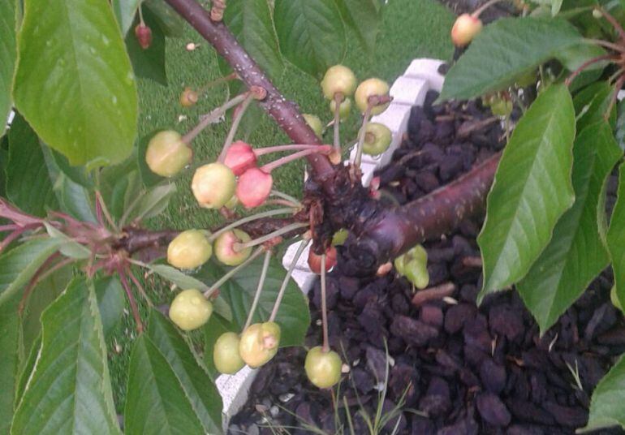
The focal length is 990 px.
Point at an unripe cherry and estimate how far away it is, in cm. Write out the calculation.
Position in the image: (167, 153)
Edge pixels: (157, 174), (177, 132)
Size in pixels = √((177 − 157)² + (174 − 132)²) = 47 px
Physical size ≈ 1.5 cm
Distance from the camera = focal length × physical size ÷ size in pixels = 990 × 1.5 ÷ 47 = 31.6 cm
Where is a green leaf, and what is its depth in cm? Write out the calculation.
Position in the image: (529, 191)
Edge pixels: (480, 299), (563, 85)
Size in pixels = √((563 − 480)² + (299 − 85)²) = 230 px
Physical size ≈ 7.3 cm
Distance from the camera = focal length × physical size ÷ size in pixels = 990 × 7.3 ÷ 230 = 31.4 cm
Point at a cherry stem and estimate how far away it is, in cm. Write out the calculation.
Position in the image: (324, 307)
Edge pixels: (322, 254), (325, 351)
Size in pixels = √((325 − 322)² + (351 − 254)²) = 97 px
Physical size ≈ 3.6 cm
Distance from the camera = focal length × physical size ÷ size in pixels = 990 × 3.6 ÷ 97 = 36.7 cm
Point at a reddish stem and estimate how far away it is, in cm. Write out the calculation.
Position in the image: (295, 157)
Edge pixels: (260, 169), (331, 147)
Size in pixels = √((331 − 260)² + (169 − 147)²) = 74 px
Physical size ≈ 2.2 cm
Distance from the camera = focal length × physical size ÷ size in pixels = 990 × 2.2 ÷ 74 = 29.4 cm
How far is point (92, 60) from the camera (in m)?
0.254
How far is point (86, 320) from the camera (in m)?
0.303
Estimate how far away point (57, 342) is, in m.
0.298
